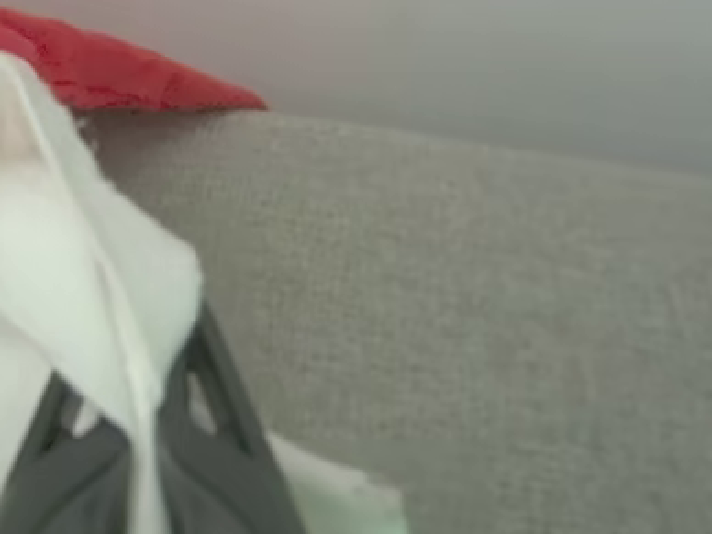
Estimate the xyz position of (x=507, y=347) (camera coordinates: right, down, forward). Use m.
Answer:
(0.034, 0.019, 0.226)

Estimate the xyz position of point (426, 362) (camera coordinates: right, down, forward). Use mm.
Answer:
(16, 22, 219)

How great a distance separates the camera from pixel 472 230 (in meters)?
0.247

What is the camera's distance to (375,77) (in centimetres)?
41.1

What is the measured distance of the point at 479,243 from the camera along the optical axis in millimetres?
245

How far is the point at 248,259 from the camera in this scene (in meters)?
0.228

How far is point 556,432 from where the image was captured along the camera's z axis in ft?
0.704

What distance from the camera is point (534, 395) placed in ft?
0.720

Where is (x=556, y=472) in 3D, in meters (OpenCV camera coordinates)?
(0.042, 0.044, 0.209)

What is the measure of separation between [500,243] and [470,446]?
0.199 ft

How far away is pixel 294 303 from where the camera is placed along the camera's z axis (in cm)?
22.2

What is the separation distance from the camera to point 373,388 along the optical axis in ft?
0.695

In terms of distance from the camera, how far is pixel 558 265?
9.63 inches
